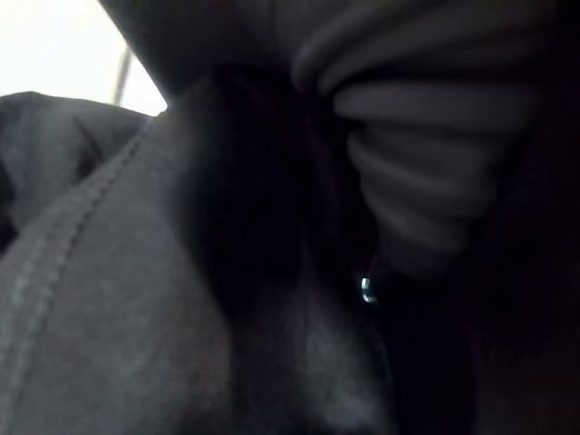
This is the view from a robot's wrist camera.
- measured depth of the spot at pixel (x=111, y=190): 0.06 m.
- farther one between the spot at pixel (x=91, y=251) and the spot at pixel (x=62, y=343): The spot at pixel (x=62, y=343).
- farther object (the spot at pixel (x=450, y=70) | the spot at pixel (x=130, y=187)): The spot at pixel (x=130, y=187).
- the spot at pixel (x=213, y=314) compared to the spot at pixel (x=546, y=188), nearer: The spot at pixel (x=546, y=188).
